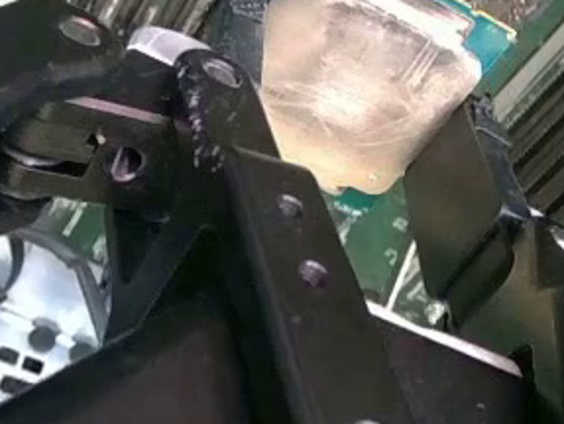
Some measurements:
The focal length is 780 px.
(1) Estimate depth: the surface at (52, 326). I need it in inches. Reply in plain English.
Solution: Relative to the camera, the surface at (52, 326) sits at a depth of 12.3 in.
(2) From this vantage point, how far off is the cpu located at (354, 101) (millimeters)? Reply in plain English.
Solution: The cpu located at (354, 101) is at a depth of 147 mm.
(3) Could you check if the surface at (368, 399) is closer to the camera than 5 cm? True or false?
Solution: False
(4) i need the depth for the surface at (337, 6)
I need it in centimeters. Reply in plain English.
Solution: In camera coordinates, the surface at (337, 6) has a depth of 13.5 cm.
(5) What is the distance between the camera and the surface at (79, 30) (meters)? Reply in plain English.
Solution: The camera sees the surface at (79, 30) at a depth of 0.103 m.
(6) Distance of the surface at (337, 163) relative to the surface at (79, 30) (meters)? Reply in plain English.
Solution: The 3D distance between the surface at (79, 30) and the surface at (337, 163) comes to 0.068 m.
